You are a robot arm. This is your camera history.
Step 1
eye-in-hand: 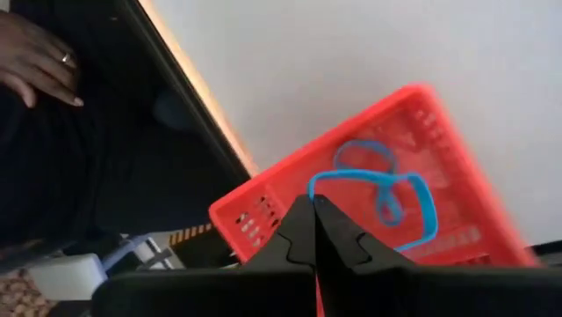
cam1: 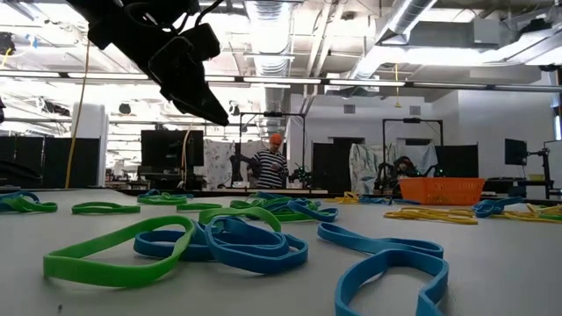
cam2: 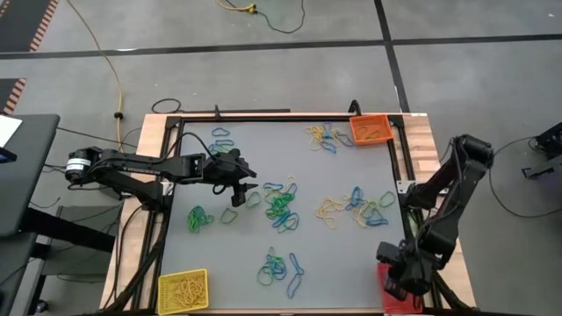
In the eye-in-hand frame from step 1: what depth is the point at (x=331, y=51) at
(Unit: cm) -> about 18.1 centimetres
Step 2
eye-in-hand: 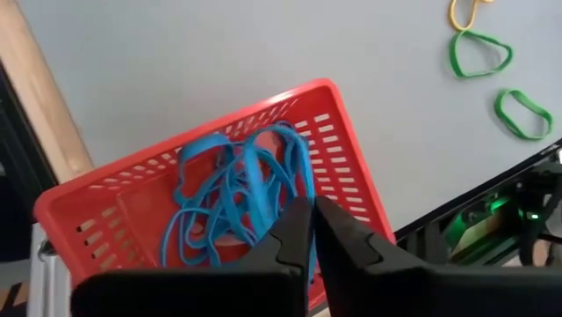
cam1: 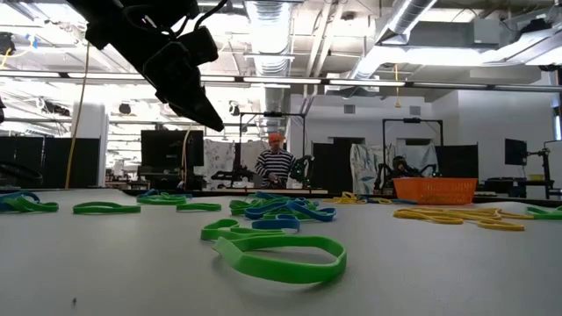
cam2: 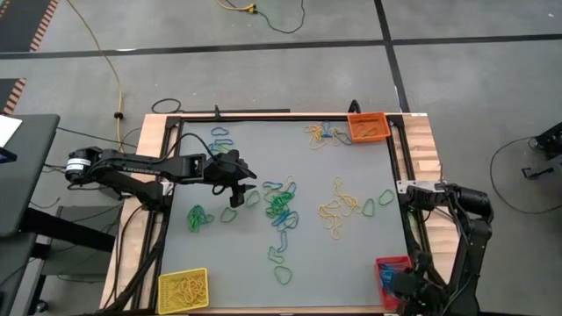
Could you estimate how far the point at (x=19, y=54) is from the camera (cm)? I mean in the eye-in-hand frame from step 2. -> about 16.0 centimetres
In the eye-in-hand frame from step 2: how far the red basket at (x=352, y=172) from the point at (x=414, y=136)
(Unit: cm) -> about 11.0 centimetres
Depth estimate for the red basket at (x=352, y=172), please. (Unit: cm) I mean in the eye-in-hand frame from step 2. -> about 17.1 centimetres
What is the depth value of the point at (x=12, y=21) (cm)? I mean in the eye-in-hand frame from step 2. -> about 15.9 centimetres
